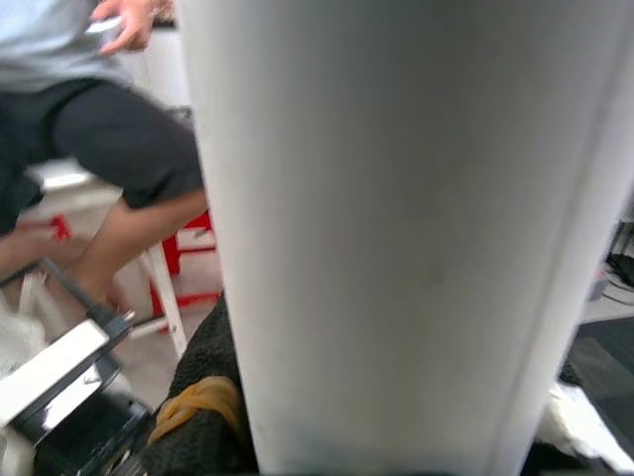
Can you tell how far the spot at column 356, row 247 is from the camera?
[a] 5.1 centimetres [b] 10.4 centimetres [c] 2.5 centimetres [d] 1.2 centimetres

[a] 5.1 centimetres

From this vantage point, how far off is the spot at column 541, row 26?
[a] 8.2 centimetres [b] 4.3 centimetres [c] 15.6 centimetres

[b] 4.3 centimetres

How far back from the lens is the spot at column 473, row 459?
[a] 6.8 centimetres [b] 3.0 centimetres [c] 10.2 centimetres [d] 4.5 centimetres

[a] 6.8 centimetres

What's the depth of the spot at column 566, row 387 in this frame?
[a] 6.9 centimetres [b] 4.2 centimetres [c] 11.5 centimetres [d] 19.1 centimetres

[a] 6.9 centimetres

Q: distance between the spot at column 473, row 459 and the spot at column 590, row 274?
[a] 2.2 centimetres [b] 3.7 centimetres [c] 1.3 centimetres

[b] 3.7 centimetres

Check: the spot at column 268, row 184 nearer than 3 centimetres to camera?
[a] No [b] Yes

[a] No

